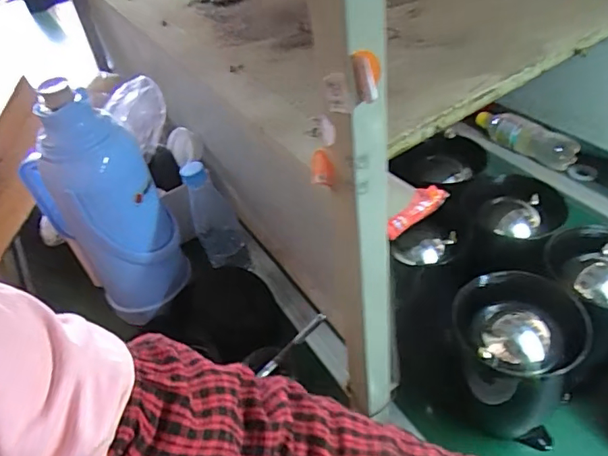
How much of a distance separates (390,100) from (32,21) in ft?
6.417

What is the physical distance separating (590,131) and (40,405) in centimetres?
91.7

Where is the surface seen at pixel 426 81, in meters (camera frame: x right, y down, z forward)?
(0.146, -0.174, 0.601)

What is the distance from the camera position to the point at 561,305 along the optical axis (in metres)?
0.557

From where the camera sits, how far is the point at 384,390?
583 mm

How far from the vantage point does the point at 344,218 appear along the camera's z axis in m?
0.582

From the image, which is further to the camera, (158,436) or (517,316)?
(517,316)

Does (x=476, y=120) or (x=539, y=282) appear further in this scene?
(x=476, y=120)

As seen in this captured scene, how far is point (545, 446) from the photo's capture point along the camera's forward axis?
60.6 centimetres

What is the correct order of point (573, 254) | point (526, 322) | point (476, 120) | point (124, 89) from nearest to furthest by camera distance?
point (526, 322), point (573, 254), point (124, 89), point (476, 120)

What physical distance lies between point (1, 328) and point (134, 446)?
9.7 cm

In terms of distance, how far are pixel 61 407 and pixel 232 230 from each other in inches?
22.26

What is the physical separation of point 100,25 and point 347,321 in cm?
87.6

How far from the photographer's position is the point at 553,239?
60.6 centimetres

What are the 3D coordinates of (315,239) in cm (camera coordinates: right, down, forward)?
(1.5, 1.4, 66.6)

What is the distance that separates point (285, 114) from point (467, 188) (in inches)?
11.14

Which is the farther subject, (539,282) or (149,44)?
(149,44)

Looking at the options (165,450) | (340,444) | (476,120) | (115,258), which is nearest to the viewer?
(165,450)

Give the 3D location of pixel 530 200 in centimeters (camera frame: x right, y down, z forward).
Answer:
(30.1, -3.7, 67.9)

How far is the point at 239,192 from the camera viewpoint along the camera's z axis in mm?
830

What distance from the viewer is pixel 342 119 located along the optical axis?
344 millimetres

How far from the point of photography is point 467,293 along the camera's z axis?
576 mm

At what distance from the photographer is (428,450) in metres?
0.370
